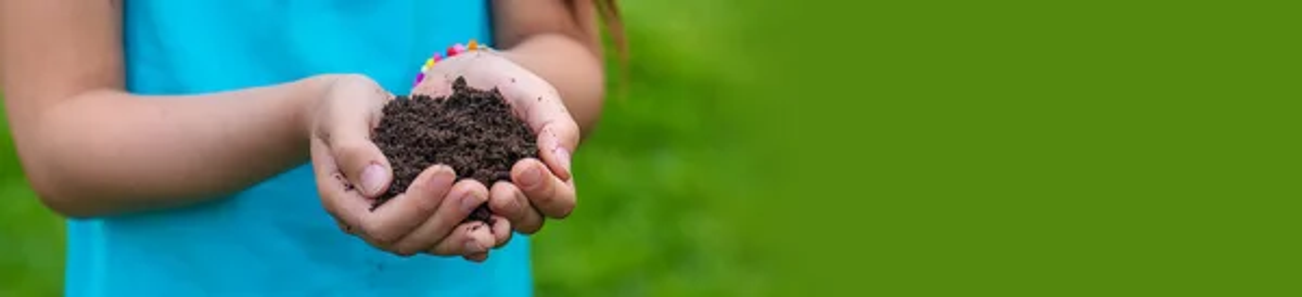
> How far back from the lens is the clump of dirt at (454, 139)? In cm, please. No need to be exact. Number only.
159
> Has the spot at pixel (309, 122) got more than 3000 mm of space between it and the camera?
nope
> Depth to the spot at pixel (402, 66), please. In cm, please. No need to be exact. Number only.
175
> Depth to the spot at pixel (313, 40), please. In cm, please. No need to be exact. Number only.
172
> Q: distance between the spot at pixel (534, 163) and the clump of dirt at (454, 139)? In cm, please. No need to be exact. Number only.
9
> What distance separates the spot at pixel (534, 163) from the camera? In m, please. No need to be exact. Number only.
1.51
